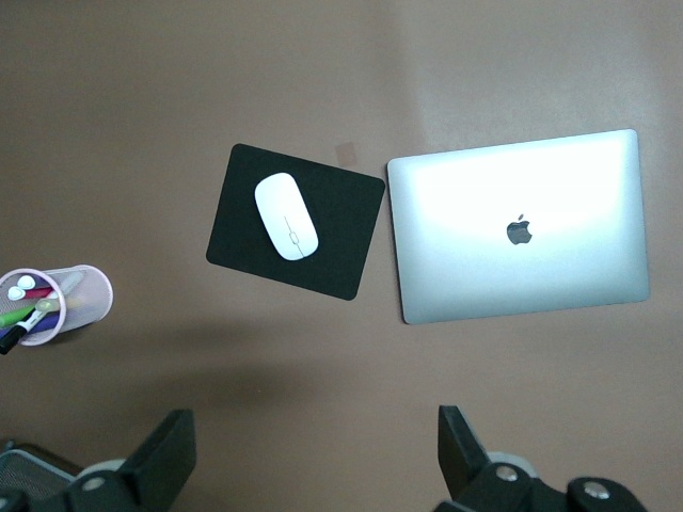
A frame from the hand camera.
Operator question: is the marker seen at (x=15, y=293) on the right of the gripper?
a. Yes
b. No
b
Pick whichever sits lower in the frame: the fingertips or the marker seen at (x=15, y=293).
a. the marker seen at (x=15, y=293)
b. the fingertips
b
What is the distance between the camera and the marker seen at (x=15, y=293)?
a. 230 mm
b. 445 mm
b
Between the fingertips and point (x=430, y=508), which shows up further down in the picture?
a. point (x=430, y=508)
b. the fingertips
a
